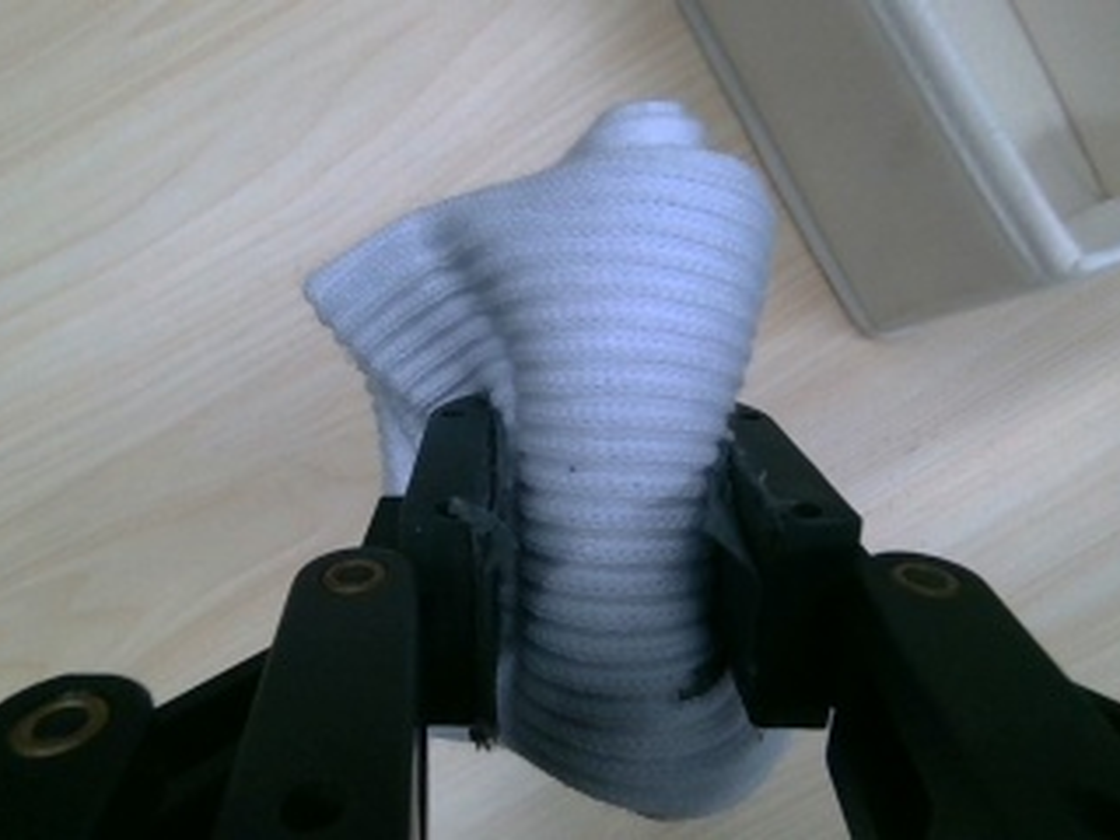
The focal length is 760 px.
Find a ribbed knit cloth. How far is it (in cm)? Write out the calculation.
Pixel: (558, 295)
Edge pixels: (513, 184), (753, 785)
Apparent size = sqrt((753 - 513)**2 + (785 - 184)**2) = 647 px
True size ~ 8.4 cm
Depth = focal length * true size / apparent size = 760 * 8.4 / 647 = 9.9 cm
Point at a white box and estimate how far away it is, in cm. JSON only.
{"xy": [1006, 141], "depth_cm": 17.7}
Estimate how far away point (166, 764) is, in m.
0.06
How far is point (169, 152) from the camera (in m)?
0.28
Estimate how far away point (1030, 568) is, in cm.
28.3
